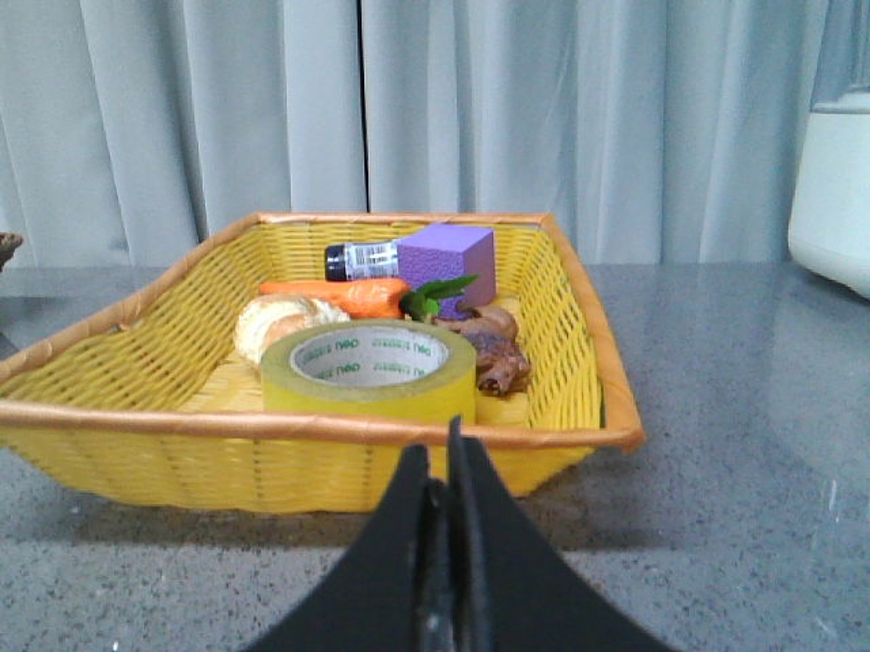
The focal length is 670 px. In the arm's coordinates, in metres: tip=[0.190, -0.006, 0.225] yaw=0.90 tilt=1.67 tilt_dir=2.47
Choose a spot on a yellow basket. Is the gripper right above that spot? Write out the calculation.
Yellow basket: at (165, 461)
Spot straight below the gripper: below the picture
Offset right in the picture ~ -0.119 m
Offset up in the picture ~ 0.153 m
Picture right, in the arm's axes = (cos(yaw), sin(yaw)) = (cos(0.90), sin(0.90)) = (0.622, 0.783)
Picture up, in the arm's axes = (-sin(yaw), cos(yaw)) = (-0.783, 0.622)
Move = offset right * picture right + offset up * picture up = -0.119 * (0.622, 0.783) + 0.153 * (-0.783, 0.622) = (-0.194, 0.002) m
New position = tip + move = (0.190, -0.006) + (-0.194, 0.002) = (-0.004, -0.004) m
Distance to move = sqrt((-0.194)**2 + 0.002**2) = 0.194 m
Lined up (within 0.02 m)? 0.194 >= 0.02, so no
